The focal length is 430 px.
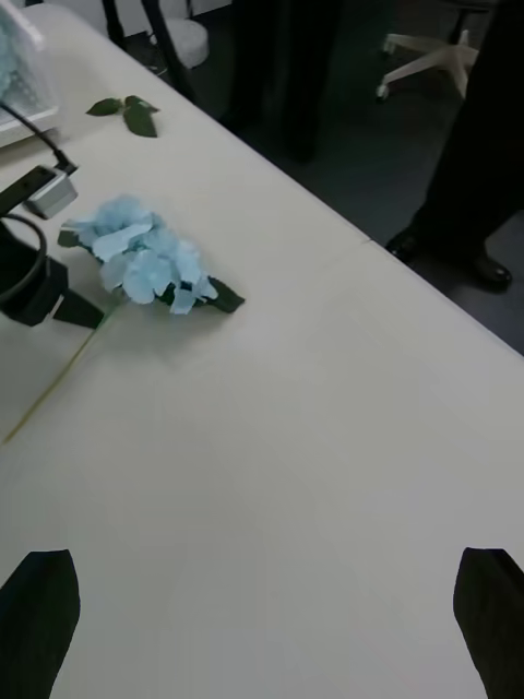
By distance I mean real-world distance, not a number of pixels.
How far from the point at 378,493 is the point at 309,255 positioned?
0.943 ft

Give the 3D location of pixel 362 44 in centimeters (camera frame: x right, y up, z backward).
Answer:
(56.3, 162.4, -224.6)

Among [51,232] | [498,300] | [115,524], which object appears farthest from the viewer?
[498,300]

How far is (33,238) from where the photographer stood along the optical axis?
53.3 cm

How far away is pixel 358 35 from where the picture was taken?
7.519 ft

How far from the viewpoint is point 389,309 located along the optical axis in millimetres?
487

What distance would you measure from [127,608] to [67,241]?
0.381 m

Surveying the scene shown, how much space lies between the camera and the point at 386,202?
164.3 cm

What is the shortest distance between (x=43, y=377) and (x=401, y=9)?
3.018 m

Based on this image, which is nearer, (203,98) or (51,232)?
(51,232)

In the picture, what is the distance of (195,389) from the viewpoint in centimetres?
43.4

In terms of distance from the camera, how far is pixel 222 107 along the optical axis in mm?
1976

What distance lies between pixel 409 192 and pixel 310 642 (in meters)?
1.683

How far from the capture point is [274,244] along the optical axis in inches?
21.11

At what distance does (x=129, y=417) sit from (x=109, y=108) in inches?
20.72

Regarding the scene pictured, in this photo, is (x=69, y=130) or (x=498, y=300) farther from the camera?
(x=498, y=300)

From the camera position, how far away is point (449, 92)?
202.7cm

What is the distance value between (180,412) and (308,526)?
0.159 metres

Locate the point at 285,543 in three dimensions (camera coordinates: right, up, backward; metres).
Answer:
(0.025, -0.164, -0.363)

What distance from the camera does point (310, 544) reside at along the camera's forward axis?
36.3 cm

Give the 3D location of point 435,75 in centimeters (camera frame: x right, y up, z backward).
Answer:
(88.1, 136.0, -209.6)

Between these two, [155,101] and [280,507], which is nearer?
[280,507]

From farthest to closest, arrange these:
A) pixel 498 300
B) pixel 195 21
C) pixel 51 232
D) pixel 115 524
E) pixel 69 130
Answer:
1. pixel 195 21
2. pixel 498 300
3. pixel 69 130
4. pixel 51 232
5. pixel 115 524
